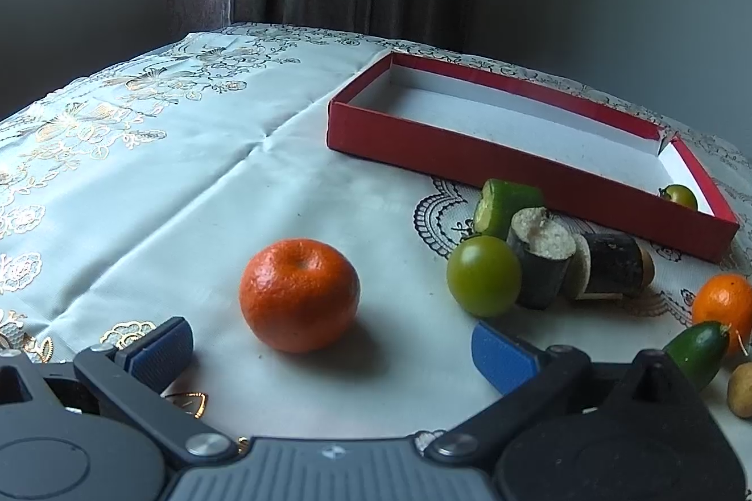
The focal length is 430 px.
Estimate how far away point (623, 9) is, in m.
0.858
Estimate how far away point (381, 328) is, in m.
0.168
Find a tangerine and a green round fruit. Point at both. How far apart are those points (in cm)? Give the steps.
Tangerine: at (298, 294), depth ≈ 14.3 cm
Green round fruit: at (482, 268), depth ≈ 16.4 cm
Difference in the image plane ≈ 7.2 cm
Depth difference = 16.4 − 14.3 = 2.1 cm
Total distance = √(difference in the image plane² + depth difference²) = √(7.2² + 2.1²) = 7.5 cm
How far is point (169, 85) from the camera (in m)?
0.387
